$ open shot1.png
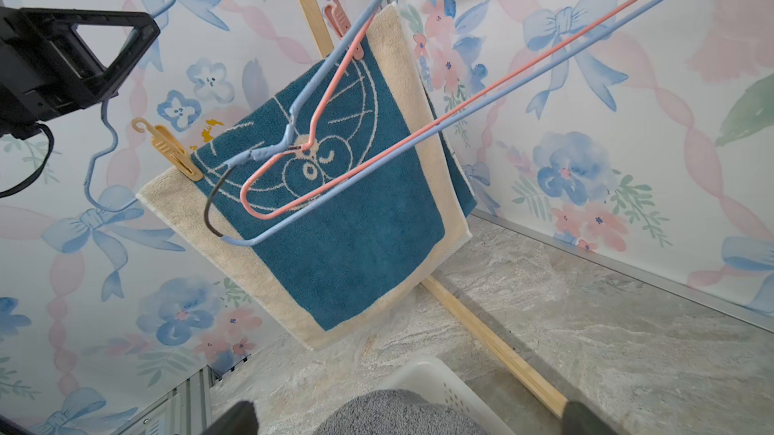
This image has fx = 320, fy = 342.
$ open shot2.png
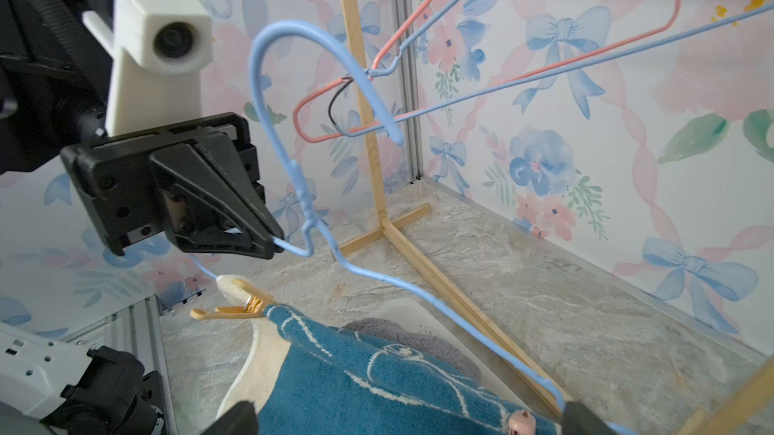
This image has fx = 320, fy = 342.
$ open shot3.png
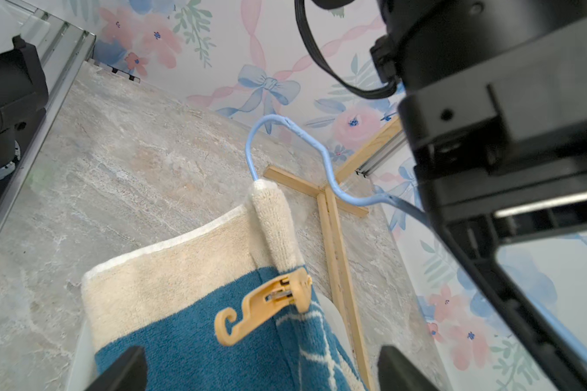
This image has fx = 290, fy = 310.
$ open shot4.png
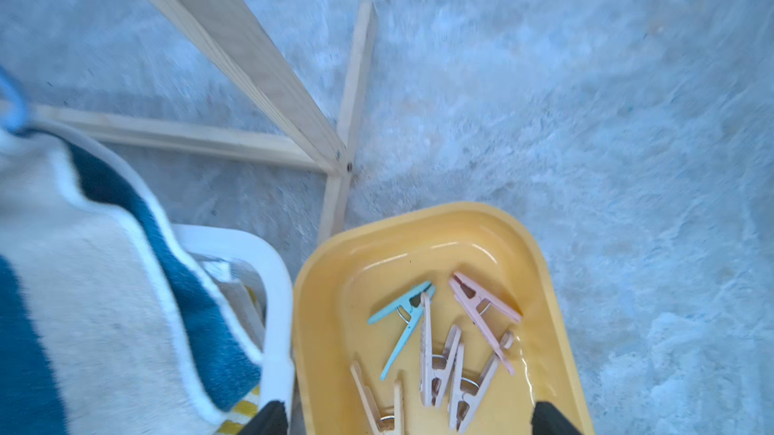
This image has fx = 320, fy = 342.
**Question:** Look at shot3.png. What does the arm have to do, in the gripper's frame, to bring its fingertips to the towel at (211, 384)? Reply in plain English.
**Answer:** Approximately 3.4 cm to the left, 8.6 cm down and 4.7 cm forward.

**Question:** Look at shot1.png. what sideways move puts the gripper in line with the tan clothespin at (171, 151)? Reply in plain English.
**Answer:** 26.6 cm to the left.

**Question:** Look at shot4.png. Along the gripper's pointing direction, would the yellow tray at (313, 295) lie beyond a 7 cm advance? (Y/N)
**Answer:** Y

